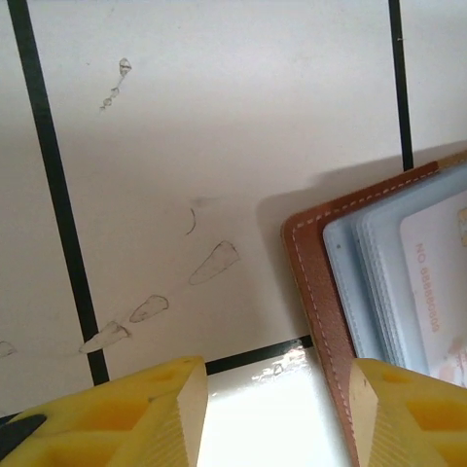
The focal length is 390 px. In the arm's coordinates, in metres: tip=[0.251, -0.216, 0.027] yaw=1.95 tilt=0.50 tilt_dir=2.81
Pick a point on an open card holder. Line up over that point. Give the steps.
Open card holder: pixel (313, 282)
Going straight down, the gripper lands at: (254, 346)
Offset right in the picture ≈ 0.014 m
Offset up in the picture ≈ 0.020 m
Picture right, in the arm's axes = (cos(yaw), sin(yaw)) = (cos(1.95), sin(1.95)) = (-0.370, 0.929)
Picture up, in the arm's axes = (-sin(yaw), cos(yaw)) = (-0.929, -0.370)
Move = offset right × picture right + offset up × picture up = 0.014 × (-0.370, 0.929) + 0.020 × (-0.929, -0.370) = (-0.024, 0.006) m
New position = tip + move = (0.251, -0.216) + (-0.024, 0.006) = (0.227, -0.210) m
Length of the move = √((-0.024)² + 0.006²) = 0.025 m
Lined up already (within 0.02 m)? 0.025 ≥ 0.02, so no
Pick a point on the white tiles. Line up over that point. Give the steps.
White tiles: pixel (206, 146)
Going straight down, the gripper lands at: (254, 346)
Offset right in the picture ≈ -0.014 m
Offset up in the picture ≈ 0.057 m
Picture right, in the arm's axes = (cos(yaw), sin(yaw)) = (cos(1.95), sin(1.95)) = (-0.370, 0.929)
Picture up, in the arm's axes = (-sin(yaw), cos(yaw)) = (-0.929, -0.370)
Move = offset right × picture right + offset up × picture up = -0.014 × (-0.370, 0.929) + 0.057 × (-0.929, -0.370) = (-0.048, -0.034) m
New position = tip + move = (0.251, -0.216) + (-0.048, -0.034) = (0.203, -0.250) m
Length of the move = √((-0.048)² + (-0.034)²) = 0.059 m
Lined up already (within 0.02 m)? 0.059 ≥ 0.02, so no
